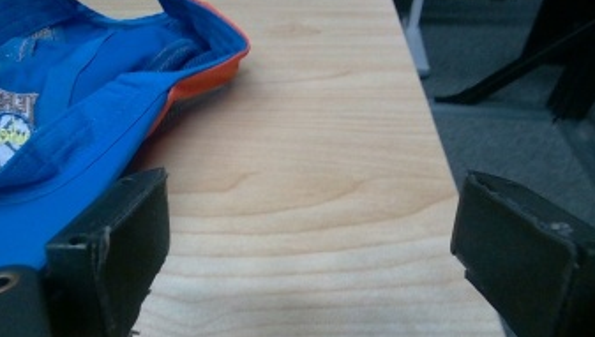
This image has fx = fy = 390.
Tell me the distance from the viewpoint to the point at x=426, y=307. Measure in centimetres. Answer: 13.2 cm.
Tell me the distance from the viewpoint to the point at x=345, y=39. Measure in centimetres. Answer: 28.6 cm.
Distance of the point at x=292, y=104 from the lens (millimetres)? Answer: 222 mm.
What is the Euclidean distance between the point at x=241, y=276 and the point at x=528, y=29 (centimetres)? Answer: 202.0 cm.
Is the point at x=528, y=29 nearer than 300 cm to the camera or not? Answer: Yes.
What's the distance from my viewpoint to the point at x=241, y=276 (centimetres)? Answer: 13.9 cm.
